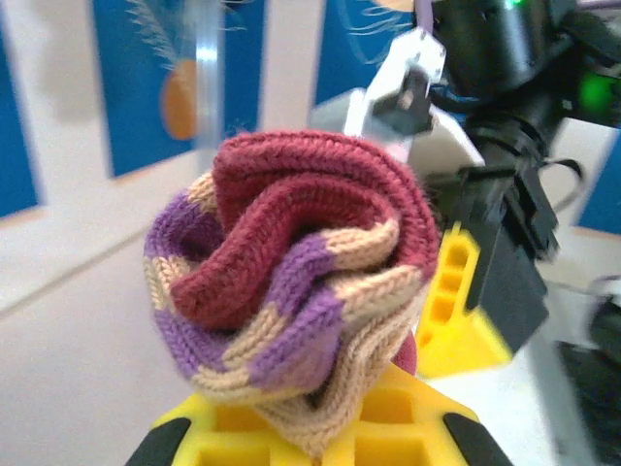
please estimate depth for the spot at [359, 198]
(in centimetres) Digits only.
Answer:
5.6
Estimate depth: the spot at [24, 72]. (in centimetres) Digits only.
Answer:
47.2
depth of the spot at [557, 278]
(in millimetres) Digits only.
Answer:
769
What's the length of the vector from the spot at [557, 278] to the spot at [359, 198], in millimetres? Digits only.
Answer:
873
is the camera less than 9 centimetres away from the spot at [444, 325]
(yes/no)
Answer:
no
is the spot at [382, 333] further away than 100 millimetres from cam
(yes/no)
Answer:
no
